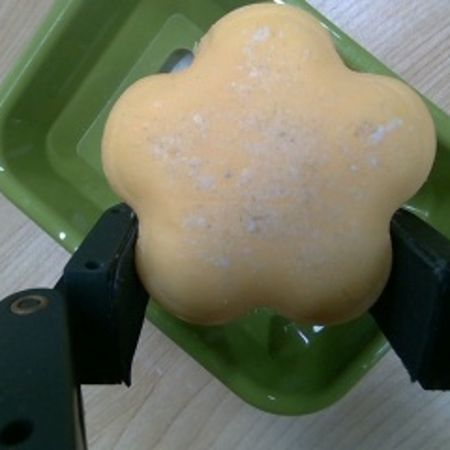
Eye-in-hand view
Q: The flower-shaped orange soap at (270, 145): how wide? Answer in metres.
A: I'd say 0.060 metres.
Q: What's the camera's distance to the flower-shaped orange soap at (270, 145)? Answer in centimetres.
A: Roughly 7.0 centimetres.
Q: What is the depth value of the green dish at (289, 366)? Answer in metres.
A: Its depth is about 0.123 metres.
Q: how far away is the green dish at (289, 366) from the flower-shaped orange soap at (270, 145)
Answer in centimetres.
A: Roughly 7.8 centimetres.
